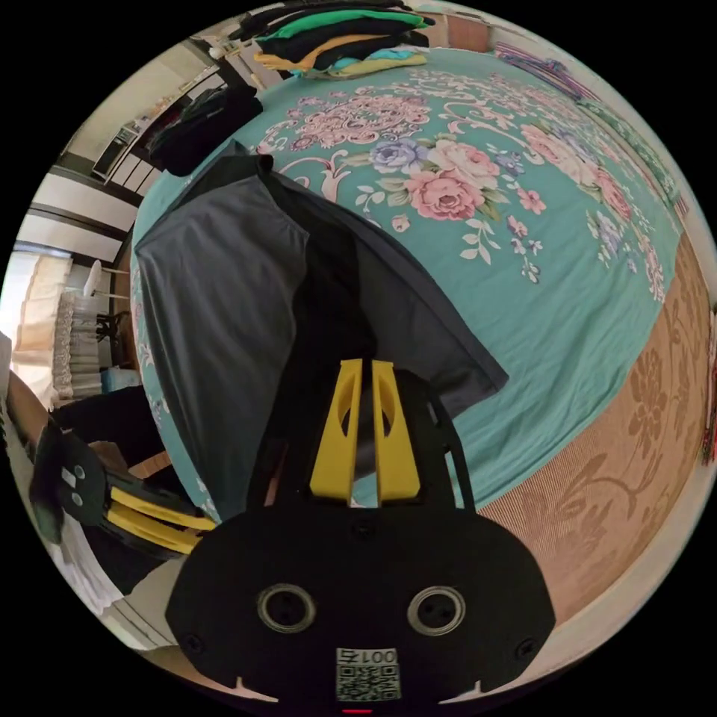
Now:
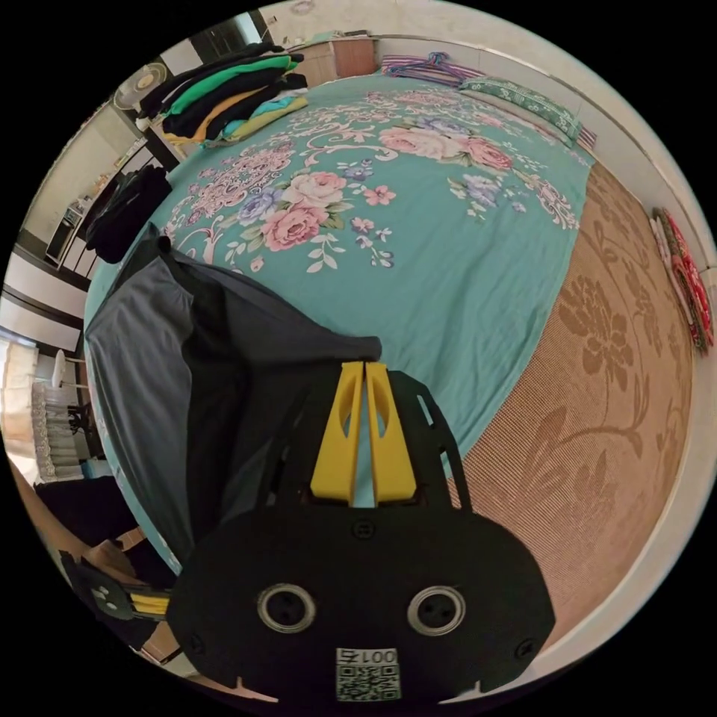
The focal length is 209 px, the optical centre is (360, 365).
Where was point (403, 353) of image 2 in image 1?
[527, 373]
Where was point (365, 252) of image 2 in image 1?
[517, 258]
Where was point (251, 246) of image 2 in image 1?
[392, 200]
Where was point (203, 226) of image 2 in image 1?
[318, 156]
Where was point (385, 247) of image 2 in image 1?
[534, 261]
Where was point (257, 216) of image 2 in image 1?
[397, 167]
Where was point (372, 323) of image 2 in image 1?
[510, 335]
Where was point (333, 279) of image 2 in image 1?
[484, 275]
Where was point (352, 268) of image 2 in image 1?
[504, 270]
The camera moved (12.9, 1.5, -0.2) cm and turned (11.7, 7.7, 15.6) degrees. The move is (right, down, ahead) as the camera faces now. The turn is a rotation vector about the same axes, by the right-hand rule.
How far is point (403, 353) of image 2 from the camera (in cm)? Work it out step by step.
Match in image 1: (527, 373)
Lens distortion: too large to triangulate
Depth by eye ≈ 23.4 cm
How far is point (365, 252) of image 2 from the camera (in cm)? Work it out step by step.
Match in image 1: (517, 258)
Lens distortion: too large to triangulate
Depth by eye ≈ 25.8 cm
